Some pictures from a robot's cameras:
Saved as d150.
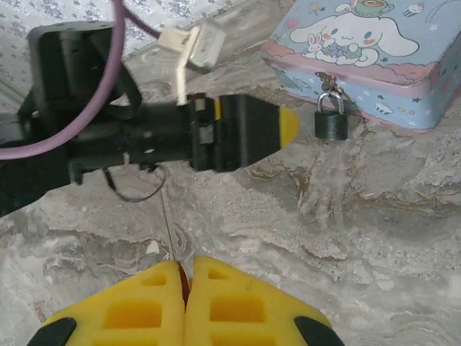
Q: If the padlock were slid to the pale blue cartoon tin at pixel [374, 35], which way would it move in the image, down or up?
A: up
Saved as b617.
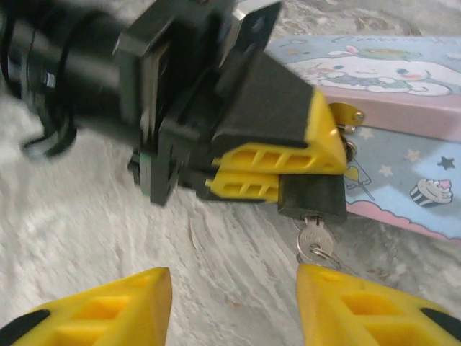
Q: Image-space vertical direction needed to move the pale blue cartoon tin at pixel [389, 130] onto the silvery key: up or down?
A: down
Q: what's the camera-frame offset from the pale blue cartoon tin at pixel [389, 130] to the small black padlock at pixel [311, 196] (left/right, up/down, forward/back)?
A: left 40 mm, down 31 mm, back 8 mm
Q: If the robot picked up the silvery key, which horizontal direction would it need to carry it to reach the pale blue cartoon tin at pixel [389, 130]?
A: right
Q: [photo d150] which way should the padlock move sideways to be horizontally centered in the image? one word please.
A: left
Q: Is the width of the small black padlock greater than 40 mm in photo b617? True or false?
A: false
